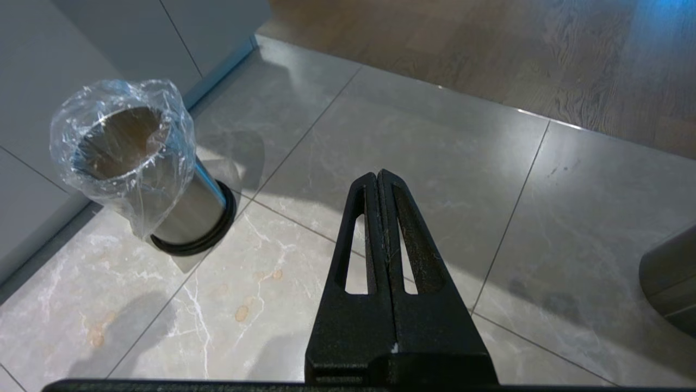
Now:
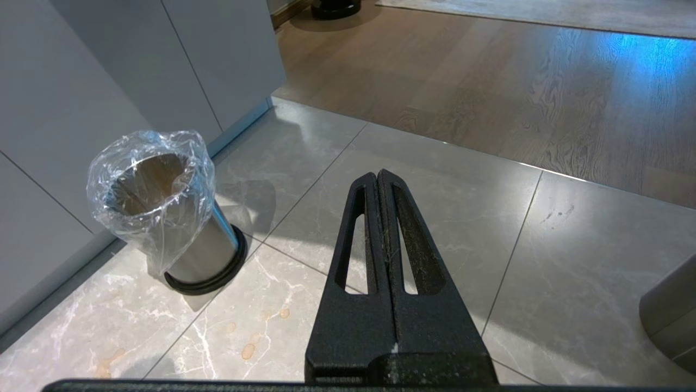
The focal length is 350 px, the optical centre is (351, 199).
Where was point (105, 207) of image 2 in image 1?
[73, 169]
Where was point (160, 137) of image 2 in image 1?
[128, 87]
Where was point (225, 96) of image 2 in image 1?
[202, 35]
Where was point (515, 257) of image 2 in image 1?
[516, 215]
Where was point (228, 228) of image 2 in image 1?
[213, 186]
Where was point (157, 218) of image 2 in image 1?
[133, 182]
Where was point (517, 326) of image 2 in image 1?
[515, 286]
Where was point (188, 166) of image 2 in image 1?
[163, 122]
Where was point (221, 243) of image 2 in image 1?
[207, 202]
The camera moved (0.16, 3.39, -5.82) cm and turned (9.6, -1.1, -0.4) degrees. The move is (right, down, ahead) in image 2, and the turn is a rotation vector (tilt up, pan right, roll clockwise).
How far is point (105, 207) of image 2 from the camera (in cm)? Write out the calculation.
Match in image 1: (73, 169)
Lens distortion: small
With the camera's turn undone = (73, 169) rotated by (-9.6, 1.1, 0.4) degrees = (84, 226)
Parallax in x = 84 - 105 = -21 px
Pixels from centre = 84 - 351 = -267 px
Depth = (focal length · move right - pixels from centre · move ahead) / parallax = (350 · 0.16 - (-267) · (-5.82)) / (-21) = (56 - 1553.94) / (-21) = -1497.94 / (-21) = 71.3 cm
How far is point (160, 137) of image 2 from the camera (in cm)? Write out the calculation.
Match in image 1: (128, 87)
Lens distortion: small
With the camera's turn undone = (128, 87) rotated by (-9.6, 1.1, 0.4) degrees = (146, 148)
Parallax in x = 146 - 160 = -14 px
Pixels from centre = 146 - 351 = -205 px
Depth = (focal length · move right - pixels from centre · move ahead) / parallax = (350 · 0.16 - (-205) · (-5.82)) / (-14) = (56 - 1193.1) / (-14) = -1137.1 / (-14) = 81.2 cm
